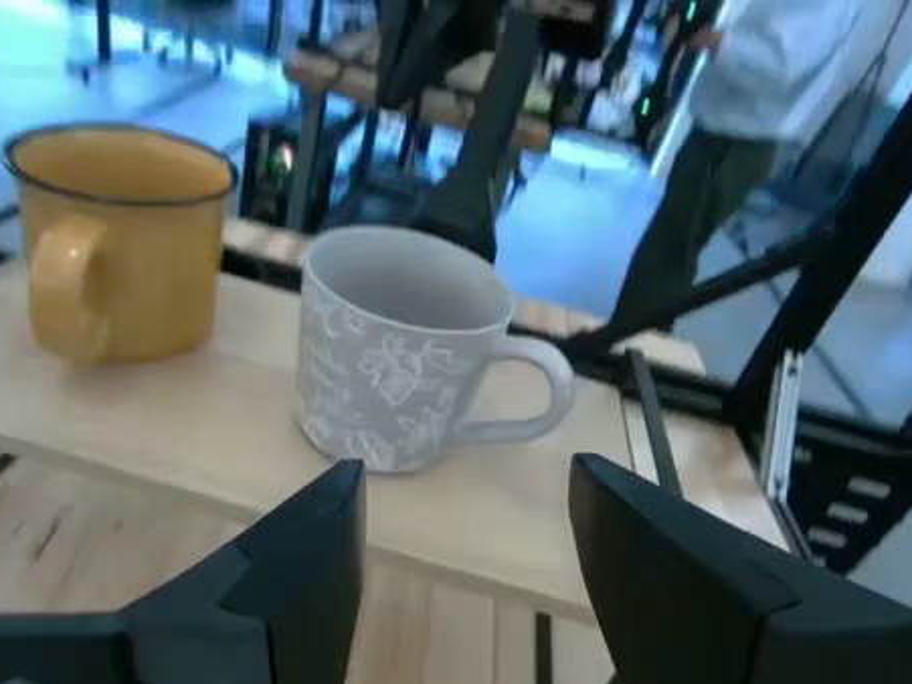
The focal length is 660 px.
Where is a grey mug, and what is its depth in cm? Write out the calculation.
Pixel: (411, 345)
Edge pixels: (300, 349), (555, 349)
Size in pixels = 555 - 300 = 255 px
Actual size ≈ 11.5 cm
Depth = focal length × actual size / size in pixels = 660 × 11.5 / 255 = 29.8 cm
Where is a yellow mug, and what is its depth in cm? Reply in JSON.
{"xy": [114, 237], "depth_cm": 30.0}
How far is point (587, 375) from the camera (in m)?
0.731
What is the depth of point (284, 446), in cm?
32.8
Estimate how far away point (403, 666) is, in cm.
40.6
